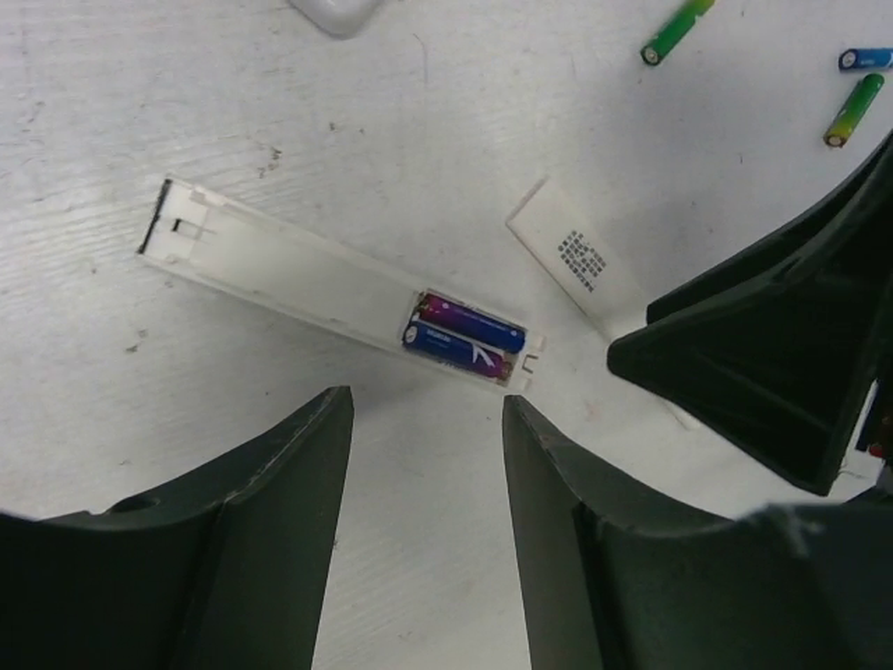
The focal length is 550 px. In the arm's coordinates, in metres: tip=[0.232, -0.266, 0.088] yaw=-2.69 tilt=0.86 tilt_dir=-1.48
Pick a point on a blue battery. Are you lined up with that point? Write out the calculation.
Blue battery: at (423, 338)
Where the gripper would land if lowered straight down: (363, 367)
Error right in the picture: about 0.016 m
Error up in the picture: about 0.013 m
Picture right, in the arm's axes = (cos(yaw), sin(yaw)) = (cos(-2.69), sin(-2.69)) = (-0.900, -0.436)
Picture up, in the arm's axes = (-sin(yaw), cos(yaw)) = (0.436, -0.900)
Move = error right * picture right + error up * picture up = 0.016 * (-0.900, -0.436) + 0.013 * (0.436, -0.900) = (-0.009, -0.019) m
Goal = tip + move = (0.232, -0.266) + (-0.009, -0.019) = (0.223, -0.285) m
Length of the move = sqrt((-0.009)^2 + (-0.019)^2) = 0.021 m
Lined up (within 0.02 m)? 0.021 >= 0.02, so no
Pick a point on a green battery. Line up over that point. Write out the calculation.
Green battery: at (869, 87)
Where the gripper would land if lowered straight down: (363, 367)
Error right in the picture: about 0.272 m
Error up in the picture: about 0.139 m
Picture right, in the arm's axes = (cos(yaw), sin(yaw)) = (cos(-2.69), sin(-2.69)) = (-0.900, -0.436)
Picture up, in the arm's axes = (-sin(yaw), cos(yaw)) = (0.436, -0.900)
Move = error right * picture right + error up * picture up = 0.272 * (-0.900, -0.436) + 0.139 * (0.436, -0.900) = (-0.184, -0.244) m
Goal = tip + move = (0.232, -0.266) + (-0.184, -0.244) = (0.048, -0.510) m
Length of the move = sqrt((-0.184)^2 + (-0.244)^2) = 0.306 m
Lined up before the move (within 0.02 m)? 0.306 >= 0.02, so no
